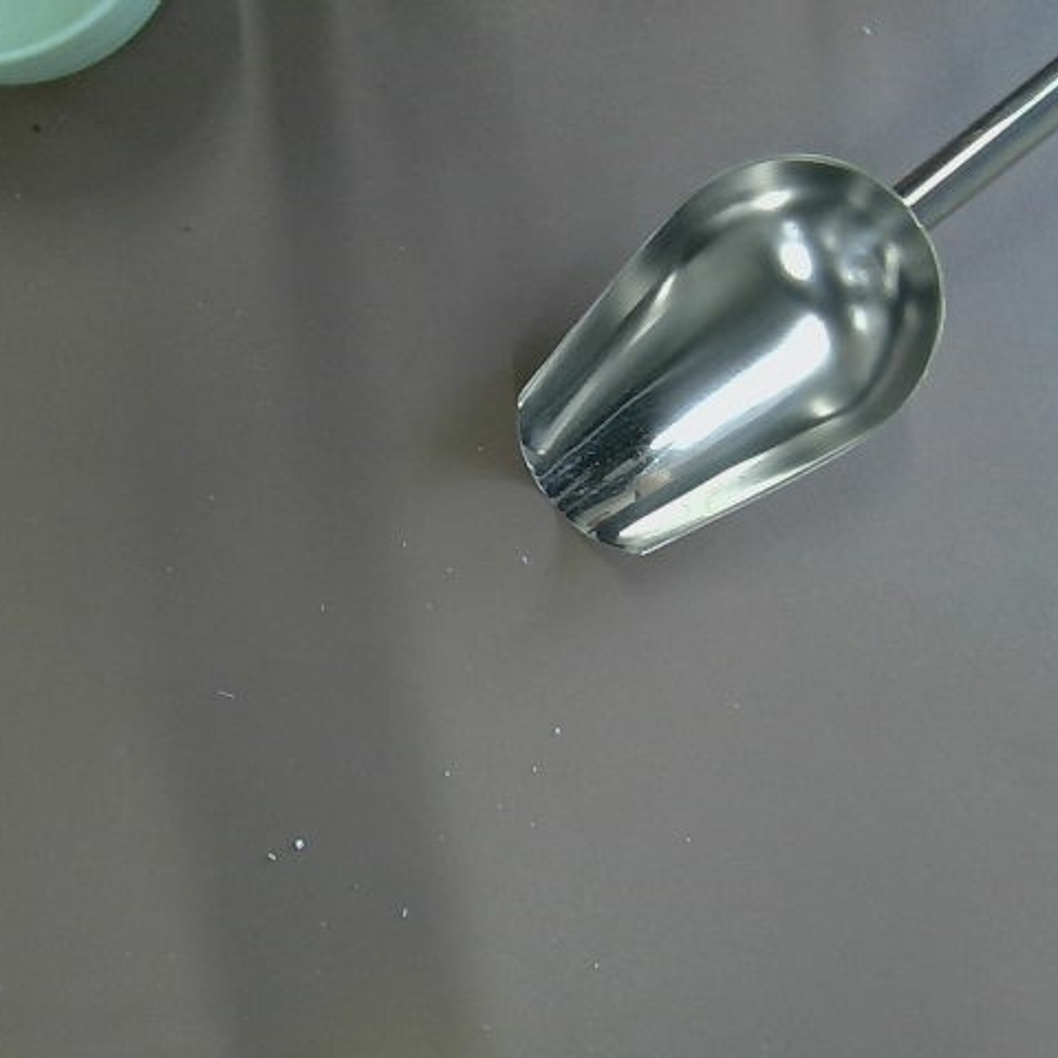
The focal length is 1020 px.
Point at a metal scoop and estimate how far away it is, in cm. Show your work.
Position in the image: (768, 329)
Endpoints: (763, 161), (937, 336)
Size in pixels = √((937 - 763)² + (336 - 161)²) = 247 px
Actual size ≈ 8.0 cm
Distance from the camera = focal length × actual size / size in pixels = 1020 × 8.0 / 247 = 33.0 cm
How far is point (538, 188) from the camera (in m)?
0.367
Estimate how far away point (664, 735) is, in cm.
37.0
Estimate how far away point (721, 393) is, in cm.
34.4
